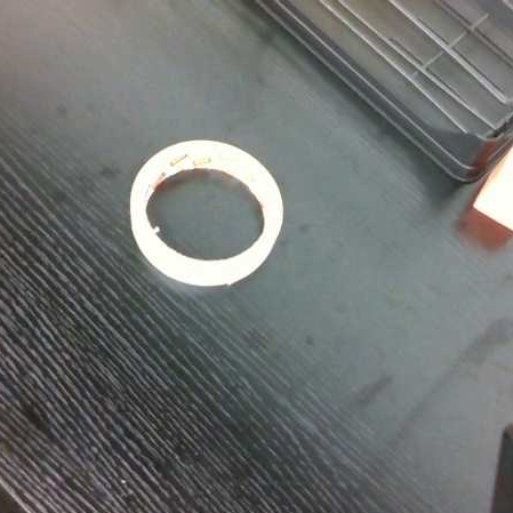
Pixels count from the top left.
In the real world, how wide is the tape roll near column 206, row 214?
9.5 centimeters

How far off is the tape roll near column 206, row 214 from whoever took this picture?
44.6 centimeters

